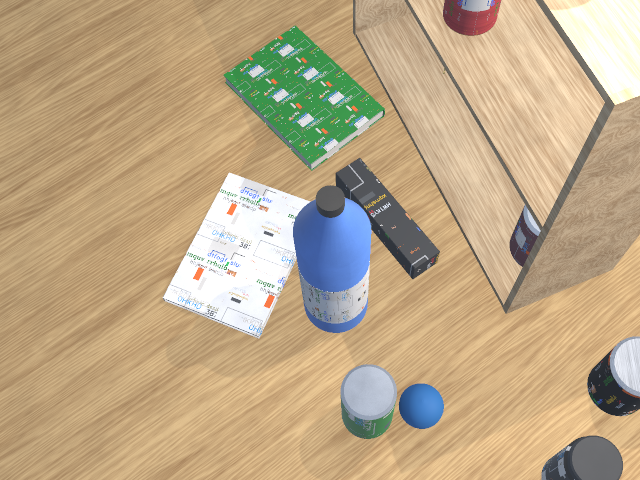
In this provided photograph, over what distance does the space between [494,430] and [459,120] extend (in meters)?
0.463

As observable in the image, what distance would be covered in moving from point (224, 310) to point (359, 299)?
0.660 ft

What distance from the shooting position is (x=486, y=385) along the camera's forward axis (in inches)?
41.42

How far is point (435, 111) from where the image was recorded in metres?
1.220

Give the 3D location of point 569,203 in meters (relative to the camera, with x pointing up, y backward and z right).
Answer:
(0.036, -0.800, 0.249)

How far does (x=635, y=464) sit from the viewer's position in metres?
1.004

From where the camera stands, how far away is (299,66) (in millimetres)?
1252

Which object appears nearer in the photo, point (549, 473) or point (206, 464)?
point (549, 473)

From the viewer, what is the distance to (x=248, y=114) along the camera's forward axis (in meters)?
1.242

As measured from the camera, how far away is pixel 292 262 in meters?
1.121

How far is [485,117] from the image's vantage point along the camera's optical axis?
0.925 metres

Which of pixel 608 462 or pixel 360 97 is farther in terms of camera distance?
pixel 360 97

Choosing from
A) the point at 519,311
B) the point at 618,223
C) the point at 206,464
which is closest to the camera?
the point at 618,223

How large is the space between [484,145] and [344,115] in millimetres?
214

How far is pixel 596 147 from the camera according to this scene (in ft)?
2.296

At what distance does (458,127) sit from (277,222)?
1.021ft

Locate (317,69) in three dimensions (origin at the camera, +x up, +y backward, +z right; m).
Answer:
(0.265, -1.248, -0.004)
